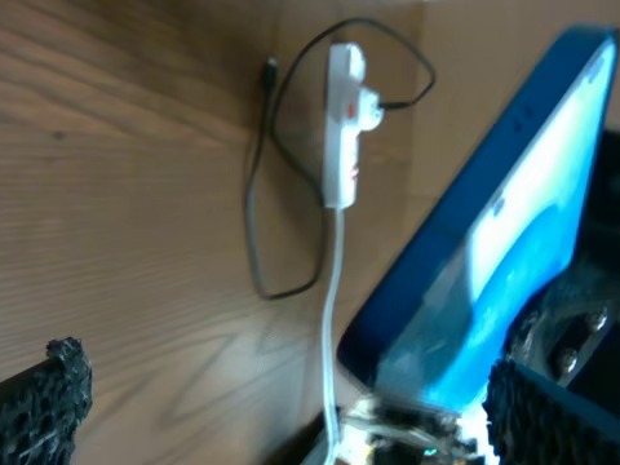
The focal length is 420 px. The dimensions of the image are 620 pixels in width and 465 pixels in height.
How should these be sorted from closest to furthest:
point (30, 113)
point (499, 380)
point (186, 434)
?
point (499, 380) → point (30, 113) → point (186, 434)

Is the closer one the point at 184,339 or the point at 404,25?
the point at 184,339

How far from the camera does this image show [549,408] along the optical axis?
7.8 cm

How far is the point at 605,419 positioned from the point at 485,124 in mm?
893

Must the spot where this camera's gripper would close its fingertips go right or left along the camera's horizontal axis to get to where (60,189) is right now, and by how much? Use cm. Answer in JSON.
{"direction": "left", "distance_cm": 14.1}

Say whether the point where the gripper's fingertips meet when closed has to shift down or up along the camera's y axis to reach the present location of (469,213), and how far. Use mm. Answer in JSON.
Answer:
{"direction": "up", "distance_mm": 37}

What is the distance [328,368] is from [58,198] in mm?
495

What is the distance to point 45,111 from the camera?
0.226 meters

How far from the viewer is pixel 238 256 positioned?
0.407 m

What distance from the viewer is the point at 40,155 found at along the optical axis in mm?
226

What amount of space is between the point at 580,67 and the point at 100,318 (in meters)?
0.287

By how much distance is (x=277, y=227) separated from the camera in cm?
46.7

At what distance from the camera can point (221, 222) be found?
37.8 centimetres

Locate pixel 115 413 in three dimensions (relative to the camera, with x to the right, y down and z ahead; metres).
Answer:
(-0.140, 0.130, 0.293)

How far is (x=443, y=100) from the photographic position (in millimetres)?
905

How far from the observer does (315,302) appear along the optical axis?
22.93 inches

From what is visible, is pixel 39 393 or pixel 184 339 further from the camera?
pixel 184 339

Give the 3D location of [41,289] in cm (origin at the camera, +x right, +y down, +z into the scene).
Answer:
(-15.7, 3.3, 23.6)

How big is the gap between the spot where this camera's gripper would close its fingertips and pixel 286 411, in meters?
0.484

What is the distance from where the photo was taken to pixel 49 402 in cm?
8.3

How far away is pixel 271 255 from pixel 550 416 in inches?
15.61

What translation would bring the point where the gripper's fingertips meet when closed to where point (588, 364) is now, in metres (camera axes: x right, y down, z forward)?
(0.127, 0.024, 0.093)

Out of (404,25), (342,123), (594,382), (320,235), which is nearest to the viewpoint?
(594,382)

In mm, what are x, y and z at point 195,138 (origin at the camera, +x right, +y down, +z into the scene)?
(-93, -76, 336)

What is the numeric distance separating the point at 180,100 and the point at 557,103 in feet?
0.956

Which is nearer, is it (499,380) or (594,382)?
(499,380)

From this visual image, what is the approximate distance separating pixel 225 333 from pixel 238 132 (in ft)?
0.628
